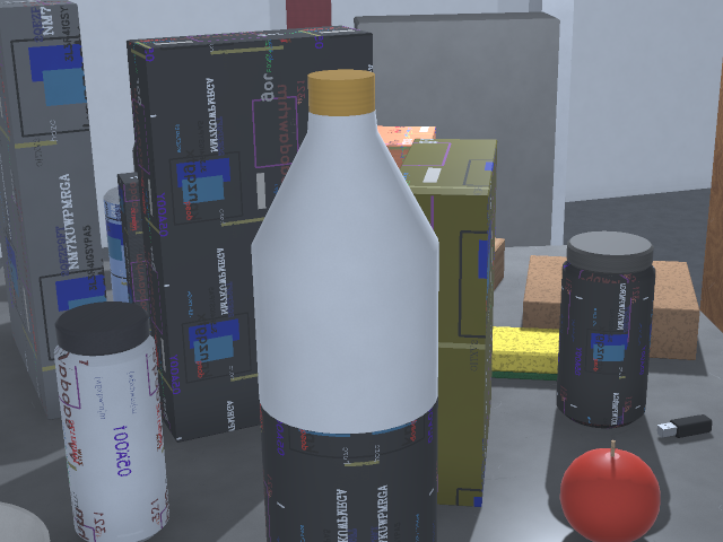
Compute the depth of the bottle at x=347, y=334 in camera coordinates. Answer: 47.8 centimetres
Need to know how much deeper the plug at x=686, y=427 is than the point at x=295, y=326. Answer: 32.4 centimetres
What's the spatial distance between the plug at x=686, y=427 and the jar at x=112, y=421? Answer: 42.2 centimetres
